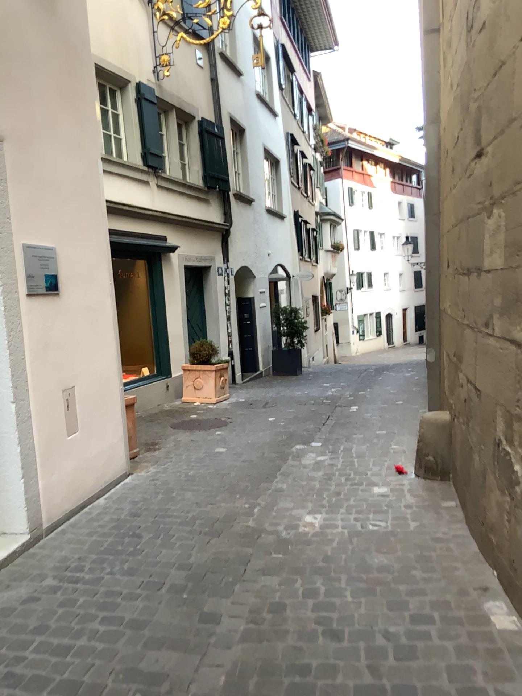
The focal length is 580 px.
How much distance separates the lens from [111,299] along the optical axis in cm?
443

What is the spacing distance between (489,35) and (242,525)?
9.43ft

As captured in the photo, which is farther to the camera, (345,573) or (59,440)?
(59,440)

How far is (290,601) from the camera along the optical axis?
257cm

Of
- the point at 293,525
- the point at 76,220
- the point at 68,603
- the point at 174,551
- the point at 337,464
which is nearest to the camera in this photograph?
the point at 68,603

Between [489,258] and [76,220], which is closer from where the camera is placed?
[489,258]

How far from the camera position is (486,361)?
2.82 m

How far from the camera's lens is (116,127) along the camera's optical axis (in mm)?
4777

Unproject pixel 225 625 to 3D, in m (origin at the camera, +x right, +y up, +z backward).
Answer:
(-0.14, -1.19, -2.40)

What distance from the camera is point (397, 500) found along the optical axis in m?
3.75

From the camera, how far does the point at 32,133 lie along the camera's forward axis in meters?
3.46

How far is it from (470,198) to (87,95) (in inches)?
109

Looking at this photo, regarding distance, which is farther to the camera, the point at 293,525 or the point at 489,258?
the point at 293,525

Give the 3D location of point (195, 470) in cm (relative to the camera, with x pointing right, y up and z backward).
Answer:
(-52, -105, -463)

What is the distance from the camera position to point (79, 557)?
121 inches

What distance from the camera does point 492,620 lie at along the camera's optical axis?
2262 mm

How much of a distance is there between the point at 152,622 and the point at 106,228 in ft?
9.37

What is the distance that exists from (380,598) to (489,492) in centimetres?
72

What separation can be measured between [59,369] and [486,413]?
2.52 m

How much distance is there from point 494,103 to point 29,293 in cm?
261

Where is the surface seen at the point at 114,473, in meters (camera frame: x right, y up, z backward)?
(-1.11, -1.02, -4.41)

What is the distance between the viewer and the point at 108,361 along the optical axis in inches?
172

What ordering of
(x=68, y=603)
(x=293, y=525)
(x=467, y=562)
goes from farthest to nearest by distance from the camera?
(x=293, y=525)
(x=467, y=562)
(x=68, y=603)
